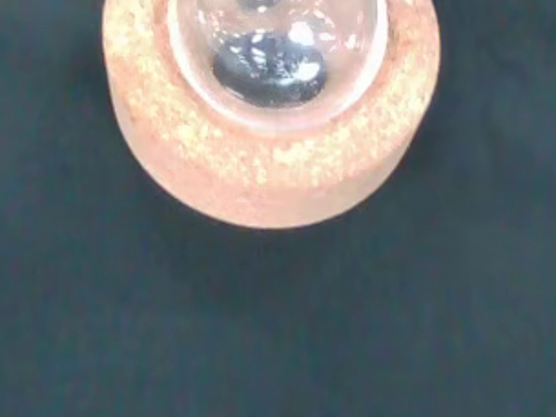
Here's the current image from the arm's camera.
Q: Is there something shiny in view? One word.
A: Yes
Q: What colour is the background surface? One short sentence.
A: It is a dark blue-grey.
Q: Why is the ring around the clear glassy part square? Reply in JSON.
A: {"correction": "The ring around the clear glassy part is round, not square."}
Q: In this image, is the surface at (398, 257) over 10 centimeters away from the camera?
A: yes
